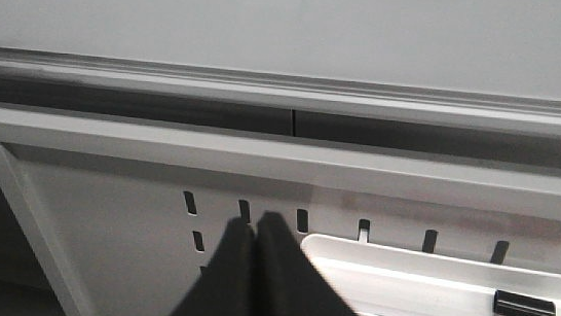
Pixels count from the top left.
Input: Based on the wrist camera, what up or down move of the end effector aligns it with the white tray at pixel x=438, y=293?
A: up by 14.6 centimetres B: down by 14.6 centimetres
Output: B
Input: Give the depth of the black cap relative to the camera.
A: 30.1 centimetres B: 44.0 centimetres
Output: A
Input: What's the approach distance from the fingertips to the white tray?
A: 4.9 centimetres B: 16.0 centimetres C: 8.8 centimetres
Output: B
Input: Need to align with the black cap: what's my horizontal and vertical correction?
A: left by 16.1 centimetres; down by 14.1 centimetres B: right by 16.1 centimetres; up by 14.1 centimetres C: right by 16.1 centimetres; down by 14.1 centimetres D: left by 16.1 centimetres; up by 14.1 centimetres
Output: C
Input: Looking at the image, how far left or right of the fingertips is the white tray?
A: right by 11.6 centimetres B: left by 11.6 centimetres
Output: A
